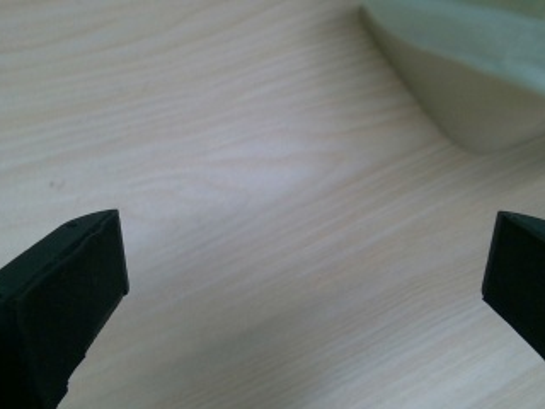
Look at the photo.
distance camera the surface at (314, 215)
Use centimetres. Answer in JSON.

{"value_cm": 18.9}

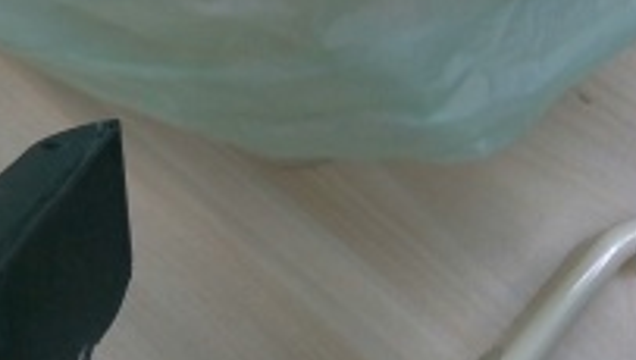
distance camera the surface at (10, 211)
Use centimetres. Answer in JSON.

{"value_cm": 7.2}

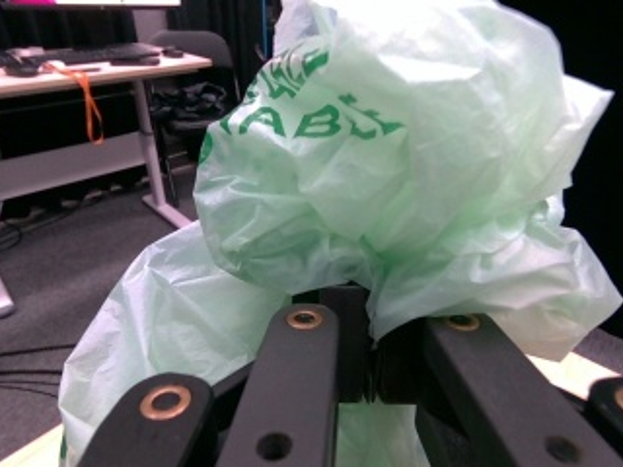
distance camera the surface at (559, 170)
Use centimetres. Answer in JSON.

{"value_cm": 7.5}

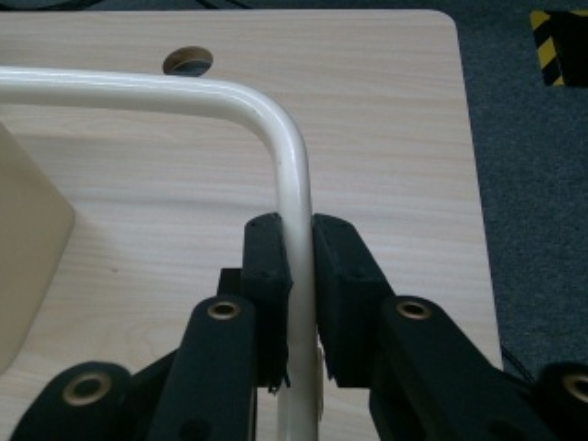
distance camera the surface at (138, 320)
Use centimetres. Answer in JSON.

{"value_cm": 25.4}

